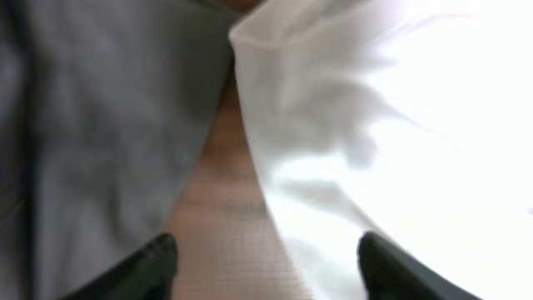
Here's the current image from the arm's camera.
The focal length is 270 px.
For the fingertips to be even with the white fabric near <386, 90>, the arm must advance 6.3 cm.
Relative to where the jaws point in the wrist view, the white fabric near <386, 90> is 4.0 cm up.
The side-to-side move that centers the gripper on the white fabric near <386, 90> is 5.9 cm right.
